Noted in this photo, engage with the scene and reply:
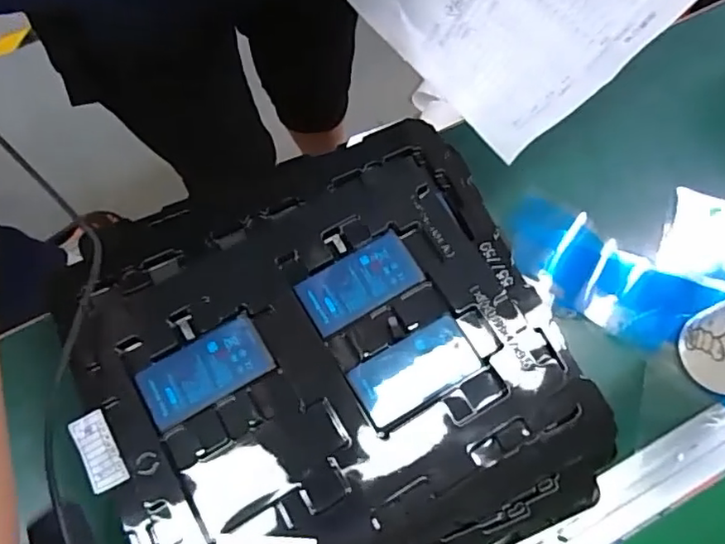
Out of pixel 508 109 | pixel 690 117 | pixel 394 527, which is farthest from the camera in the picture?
pixel 690 117

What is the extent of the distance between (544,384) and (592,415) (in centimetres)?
3.9

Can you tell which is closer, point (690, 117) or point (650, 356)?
point (650, 356)

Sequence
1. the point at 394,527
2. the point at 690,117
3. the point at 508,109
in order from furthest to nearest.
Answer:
1. the point at 690,117
2. the point at 508,109
3. the point at 394,527

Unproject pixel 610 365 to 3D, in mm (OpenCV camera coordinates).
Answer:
(185, 70, 449)

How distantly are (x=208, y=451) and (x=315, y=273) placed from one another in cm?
14.0

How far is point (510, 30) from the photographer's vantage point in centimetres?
41.8

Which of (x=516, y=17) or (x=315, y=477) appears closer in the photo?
(x=315, y=477)

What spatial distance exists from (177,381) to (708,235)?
17.31 inches

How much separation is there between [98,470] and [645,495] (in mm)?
379

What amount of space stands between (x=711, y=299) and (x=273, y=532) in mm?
363

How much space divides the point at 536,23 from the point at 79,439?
0.41 m

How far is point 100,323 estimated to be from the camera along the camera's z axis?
1.373 feet

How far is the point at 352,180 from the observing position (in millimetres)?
443

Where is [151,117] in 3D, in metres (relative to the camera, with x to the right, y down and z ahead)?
(-0.238, -0.173, 0.654)

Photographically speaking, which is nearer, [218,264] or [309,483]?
[309,483]

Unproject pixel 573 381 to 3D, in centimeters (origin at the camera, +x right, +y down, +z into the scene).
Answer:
(14.3, 7.4, 40.5)

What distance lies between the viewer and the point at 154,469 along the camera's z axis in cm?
37.0

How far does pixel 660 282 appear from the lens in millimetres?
476

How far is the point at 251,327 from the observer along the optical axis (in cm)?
40.4

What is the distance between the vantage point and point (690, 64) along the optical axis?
0.58 metres

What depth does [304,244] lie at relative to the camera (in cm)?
43.3

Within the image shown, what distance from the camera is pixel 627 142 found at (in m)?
0.54
